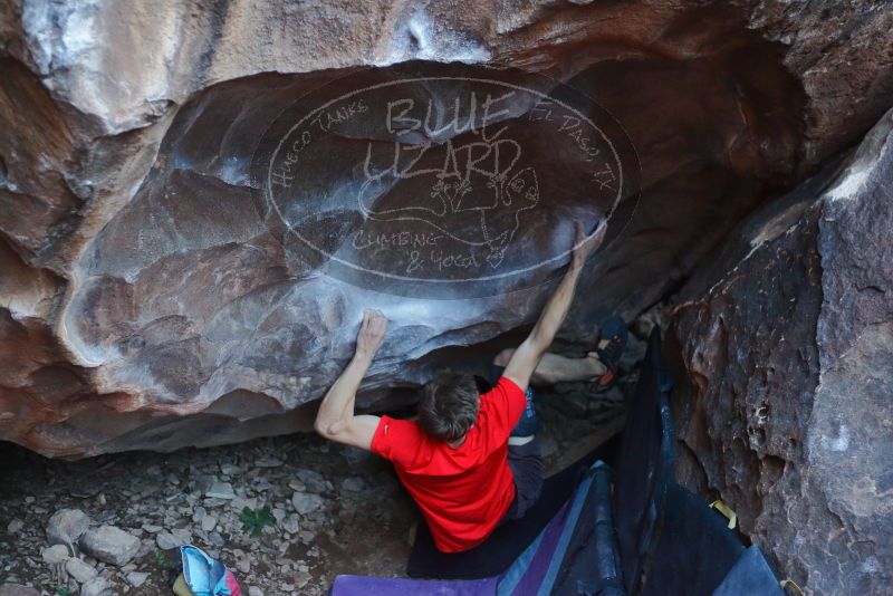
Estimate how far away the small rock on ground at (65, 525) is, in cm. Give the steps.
Endpoints: (45, 527), (88, 527)
Actual size ≈ 12.6 cm
Size in pixels = 88 - 45 = 43 px
Focal length ≈ 890 px
Distance = focal length × actual size / size in pixels = 890 × 12.6 / 43 = 260.8 cm
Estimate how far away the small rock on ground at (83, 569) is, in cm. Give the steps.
Endpoints: (67, 558), (91, 579)
Actual size ≈ 8.9 cm
Size in pixels = √((91 - 67)² + (579 - 558)²) = 32 px
Distance = focal length × actual size / size in pixels = 890 × 8.9 / 32 = 247.5 cm
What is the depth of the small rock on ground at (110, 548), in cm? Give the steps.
Endpoints: (84, 533), (134, 556)
Actual size ≈ 16.1 cm
Size in pixels = √((134 - 84)² + (556 - 533)²) = 55 px
Distance = focal length × actual size / size in pixels = 890 × 16.1 / 55 = 260.5 cm
